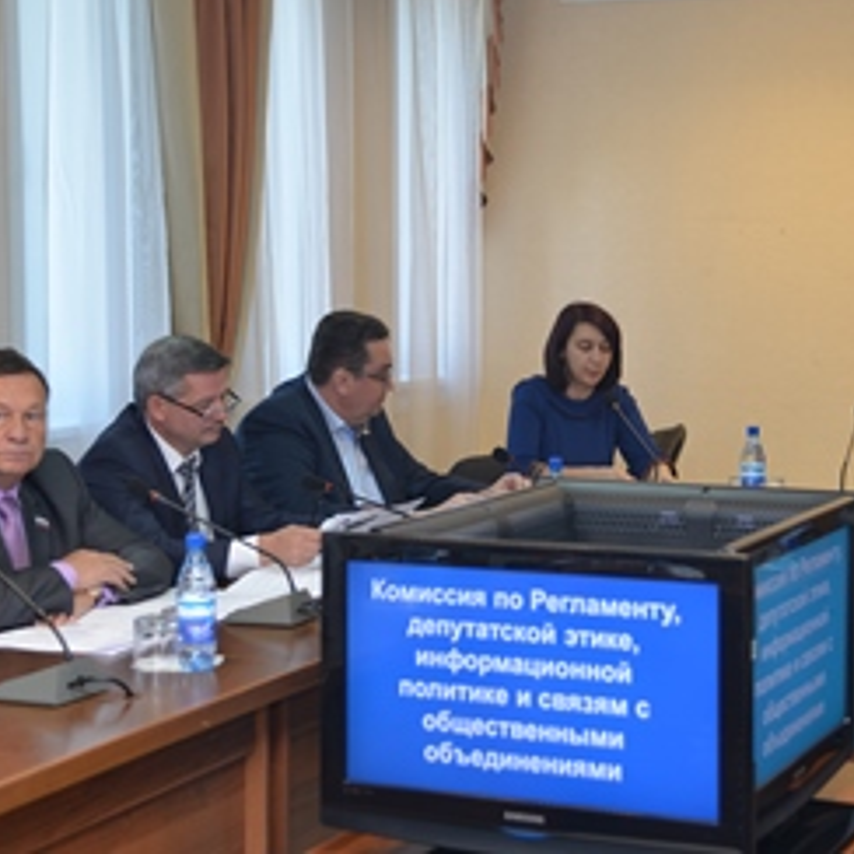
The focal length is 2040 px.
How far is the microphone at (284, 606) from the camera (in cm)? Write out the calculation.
Edges: (156, 490), (275, 627)
True span across the view ≈ 33.0 cm
Span in the image = sqrt((275 - 156)^2 + (627 - 490)^2) = 181 px
Depth = focal length * true span / span in the image = 2040 * 33.0 / 181 = 371.9 cm
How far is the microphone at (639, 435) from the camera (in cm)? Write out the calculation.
Edges: (615, 395), (665, 477)
True span across the view ≈ 25.5 cm
Span in the image = sqrt((665 - 615)^2 + (477 - 395)^2) = 96 px
Depth = focal length * true span / span in the image = 2040 * 25.5 / 96 = 541.9 cm
